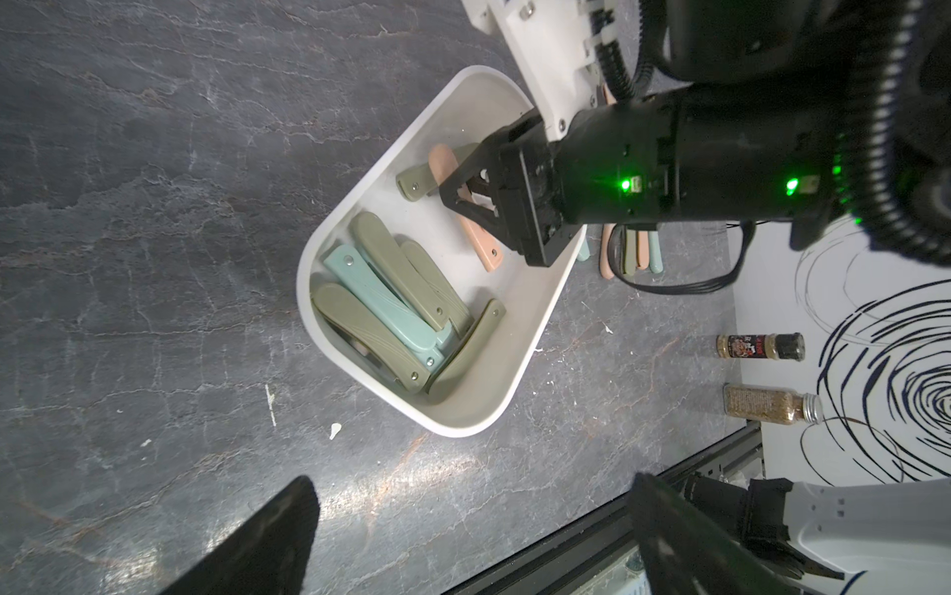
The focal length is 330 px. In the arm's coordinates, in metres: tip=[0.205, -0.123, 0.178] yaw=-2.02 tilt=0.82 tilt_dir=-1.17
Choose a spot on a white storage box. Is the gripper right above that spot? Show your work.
White storage box: at (470, 414)
Where the gripper would land: (332, 402)
Offset right in the picture: about 0.081 m
Offset up in the picture: about -0.009 m
Picture right, in the arm's axes = (cos(yaw), sin(yaw)) = (cos(-2.02), sin(-2.02)) = (-0.434, -0.901)
Picture up, in the arm's axes = (-sin(yaw), cos(yaw)) = (0.901, -0.434)
Move = offset right * picture right + offset up * picture up = 0.081 * (-0.434, -0.901) + (-0.009) * (0.901, -0.434) = (-0.043, -0.069) m
Target = tip + move = (0.205, -0.123) + (-0.043, -0.069) = (0.162, -0.192) m
Length of the move = sqrt((-0.043)^2 + (-0.069)^2) = 0.081 m
Lined up (within 0.02 m)? 0.081 >= 0.02, so no
